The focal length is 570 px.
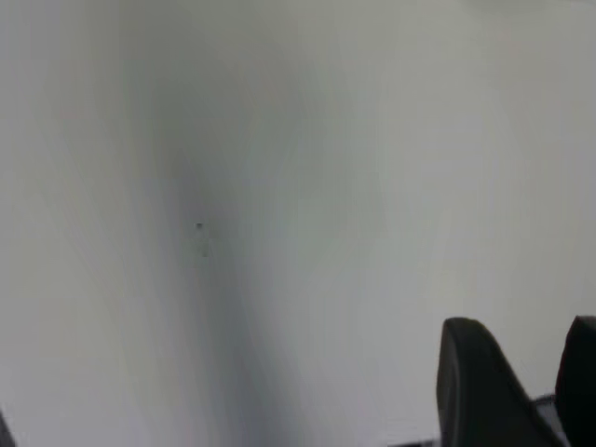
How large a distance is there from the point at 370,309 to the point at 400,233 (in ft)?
0.22

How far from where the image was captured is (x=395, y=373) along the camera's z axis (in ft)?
1.56

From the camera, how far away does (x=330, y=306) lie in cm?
46.0

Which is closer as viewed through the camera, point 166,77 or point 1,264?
point 166,77

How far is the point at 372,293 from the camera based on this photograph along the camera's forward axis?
17.99 inches

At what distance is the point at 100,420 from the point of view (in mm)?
490

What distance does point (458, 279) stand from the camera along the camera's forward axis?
453mm

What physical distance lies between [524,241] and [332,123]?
175 mm

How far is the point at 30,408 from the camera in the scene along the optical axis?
487mm

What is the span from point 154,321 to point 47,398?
117mm

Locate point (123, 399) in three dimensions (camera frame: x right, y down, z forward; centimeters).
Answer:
(-15.2, 14.3, 48.5)

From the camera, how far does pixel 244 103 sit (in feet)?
1.36

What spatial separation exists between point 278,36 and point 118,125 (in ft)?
0.44

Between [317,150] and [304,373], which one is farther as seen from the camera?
[304,373]

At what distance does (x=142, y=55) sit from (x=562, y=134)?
0.31m

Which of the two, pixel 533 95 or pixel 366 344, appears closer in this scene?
pixel 533 95

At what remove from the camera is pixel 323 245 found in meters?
0.45

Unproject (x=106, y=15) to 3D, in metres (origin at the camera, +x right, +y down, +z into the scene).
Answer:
(-0.137, -0.149, 0.399)

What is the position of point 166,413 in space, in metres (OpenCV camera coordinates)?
(-0.117, 0.156, 0.488)

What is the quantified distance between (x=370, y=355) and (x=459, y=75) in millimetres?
230

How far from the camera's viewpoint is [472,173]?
1.411ft
